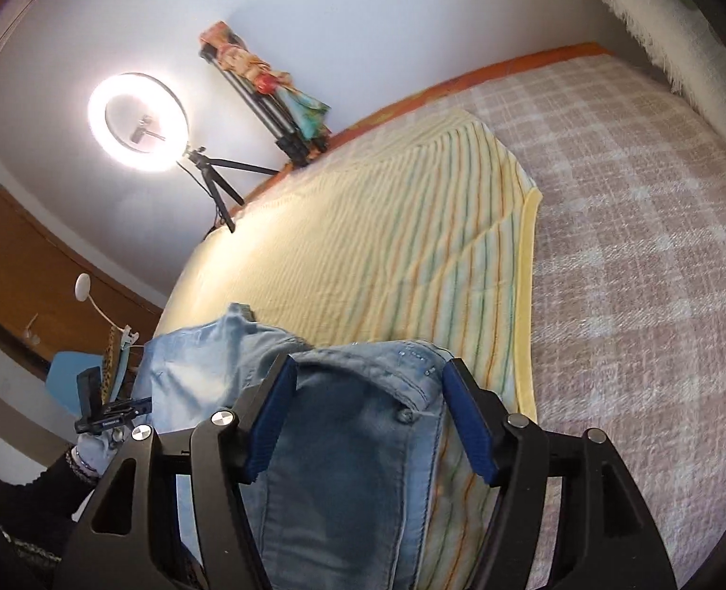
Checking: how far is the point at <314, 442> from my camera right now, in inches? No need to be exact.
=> approx. 5 inches
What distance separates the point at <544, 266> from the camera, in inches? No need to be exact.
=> approx. 5 inches
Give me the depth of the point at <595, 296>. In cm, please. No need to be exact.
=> approx. 11 centimeters
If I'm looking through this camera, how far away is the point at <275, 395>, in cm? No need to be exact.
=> approx. 9 centimeters
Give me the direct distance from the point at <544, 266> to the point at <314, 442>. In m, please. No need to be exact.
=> approx. 0.15 meters
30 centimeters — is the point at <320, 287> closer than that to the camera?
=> yep
